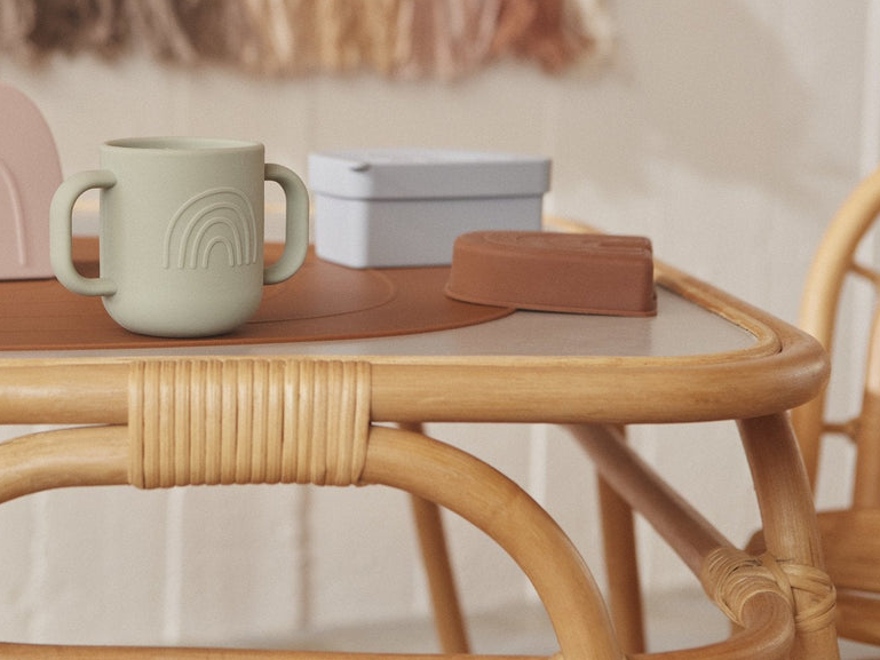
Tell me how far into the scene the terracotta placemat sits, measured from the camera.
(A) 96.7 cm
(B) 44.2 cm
A
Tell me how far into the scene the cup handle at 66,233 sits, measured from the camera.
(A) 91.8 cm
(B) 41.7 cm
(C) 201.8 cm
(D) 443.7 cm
A
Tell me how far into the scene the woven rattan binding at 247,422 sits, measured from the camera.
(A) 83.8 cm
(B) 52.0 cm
A
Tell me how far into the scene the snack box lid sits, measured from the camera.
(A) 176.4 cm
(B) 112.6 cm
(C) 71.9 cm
B
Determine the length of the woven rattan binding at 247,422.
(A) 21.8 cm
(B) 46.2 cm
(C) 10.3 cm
C
